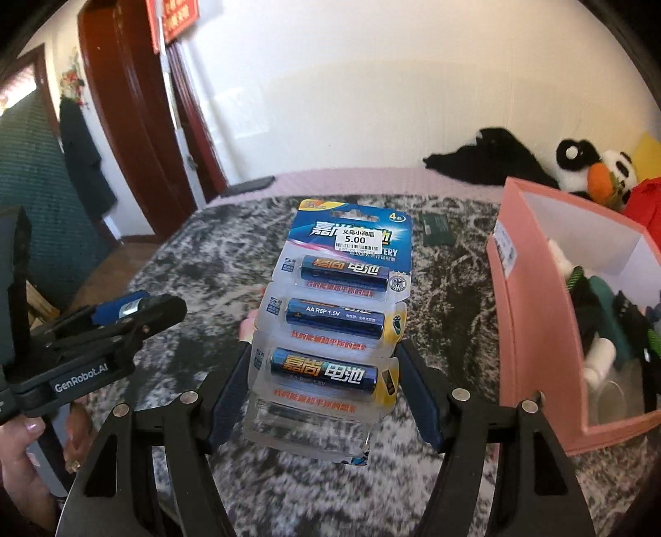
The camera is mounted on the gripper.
[request] Assuming x increases rightward, does the pink box at column 538, row 331 have a larger x-coordinate than the image's centre pixel?
a) no b) yes
[reply] b
[request] If the picture stays fixed, which way must the frame move to put the pink box at column 538, row 331 in the centre, left or right?
a) left b) right
[reply] b
